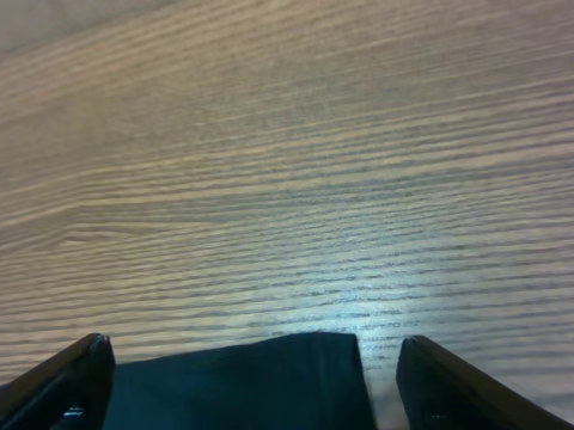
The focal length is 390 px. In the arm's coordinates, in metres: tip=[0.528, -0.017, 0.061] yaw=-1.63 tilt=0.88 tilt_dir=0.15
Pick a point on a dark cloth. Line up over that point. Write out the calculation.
Dark cloth: at (284, 382)
Going straight down, the gripper lands at: (295, 368)
Offset right in the image ~ -0.005 m
Offset up in the image ~ -0.006 m
Image right, in the arm's axes = (cos(yaw), sin(yaw)) = (cos(-1.63), sin(-1.63)) = (-0.059, -0.998)
Image up, in the arm's axes = (-sin(yaw), cos(yaw)) = (0.998, -0.059)
Move = offset right * image right + offset up * image up = -0.005 * (-0.059, -0.998) + (-0.006) * (0.998, -0.059) = (-0.006, 0.005) m
New position = tip + move = (0.528, -0.017) + (-0.006, 0.005) = (0.522, -0.012) m
Distance to move = sqrt((-0.006)**2 + 0.005**2) = 0.008 m
Already lined up (within 0.02 m)? 0.008 < 0.02, so yes
